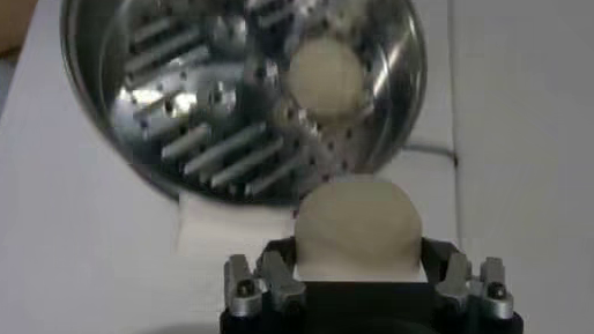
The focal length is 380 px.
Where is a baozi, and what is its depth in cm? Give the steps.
Pixel: (326, 76)
Edges: (298, 101), (356, 57)
Apparent size = sqrt((356 - 298)^2 + (101 - 57)^2) = 73 px
Real size: about 7.4 cm
Depth = focal length * real size / apparent size = 380 * 7.4 / 73 = 38.5 cm
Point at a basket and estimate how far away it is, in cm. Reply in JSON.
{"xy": [187, 47], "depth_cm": 37.1}
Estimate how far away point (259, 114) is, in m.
0.374
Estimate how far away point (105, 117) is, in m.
0.319
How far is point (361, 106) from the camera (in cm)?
38.3
